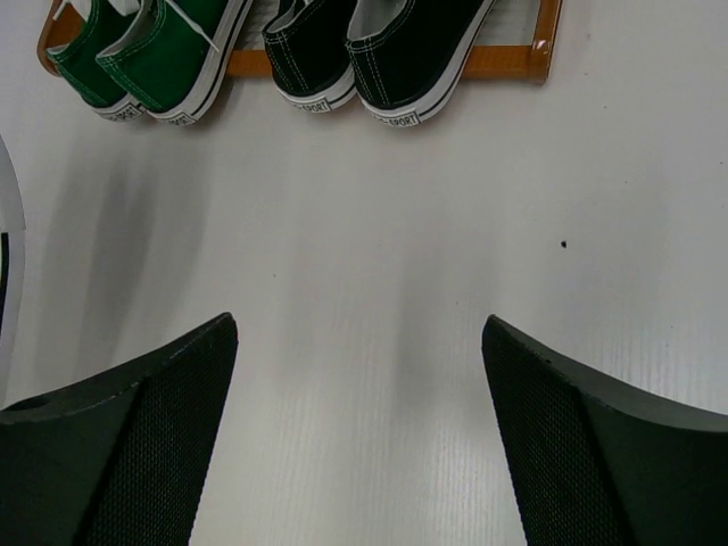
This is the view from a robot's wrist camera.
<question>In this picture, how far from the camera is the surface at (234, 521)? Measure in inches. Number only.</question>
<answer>12.4</answer>
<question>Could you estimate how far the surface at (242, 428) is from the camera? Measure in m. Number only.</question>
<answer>0.327</answer>
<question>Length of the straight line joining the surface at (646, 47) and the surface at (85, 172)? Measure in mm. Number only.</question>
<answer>488</answer>
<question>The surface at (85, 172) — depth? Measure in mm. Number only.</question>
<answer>439</answer>
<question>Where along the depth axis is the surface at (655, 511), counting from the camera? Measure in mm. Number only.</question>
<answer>64</answer>
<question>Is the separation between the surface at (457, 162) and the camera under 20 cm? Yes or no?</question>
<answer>No.</answer>
